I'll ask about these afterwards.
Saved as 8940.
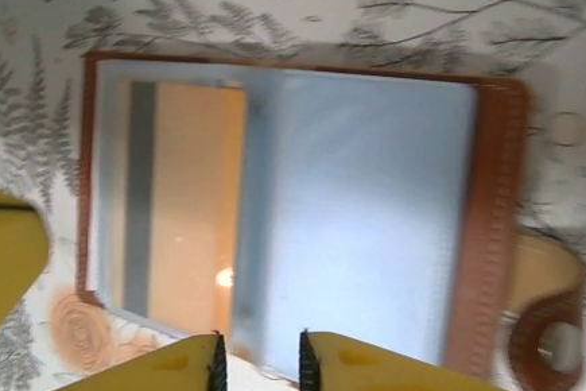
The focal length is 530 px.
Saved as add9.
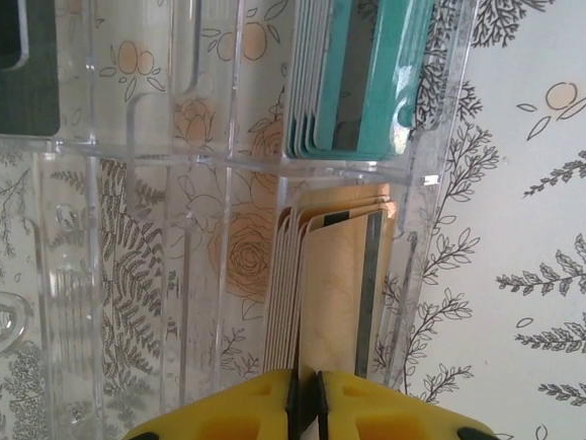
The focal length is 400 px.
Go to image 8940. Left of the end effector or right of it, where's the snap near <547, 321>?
From what I can see, right.

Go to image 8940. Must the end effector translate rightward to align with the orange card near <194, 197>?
no

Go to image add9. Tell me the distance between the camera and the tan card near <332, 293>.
Its depth is about 101 mm.

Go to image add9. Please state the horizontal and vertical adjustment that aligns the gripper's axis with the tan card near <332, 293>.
Roughly 6 mm right and 17 mm up.

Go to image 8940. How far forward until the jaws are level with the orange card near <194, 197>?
Close to 86 mm.

